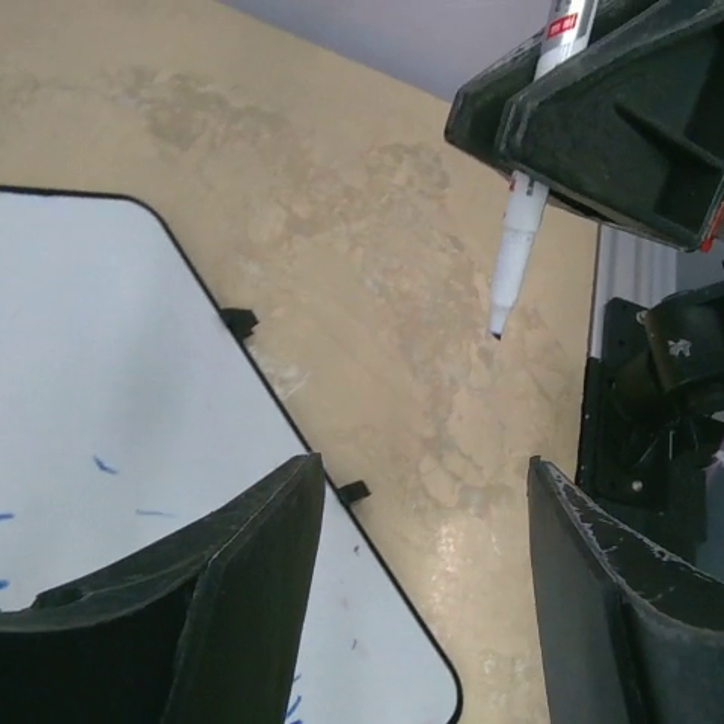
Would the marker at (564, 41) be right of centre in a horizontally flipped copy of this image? no
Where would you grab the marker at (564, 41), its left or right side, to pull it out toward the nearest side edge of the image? right
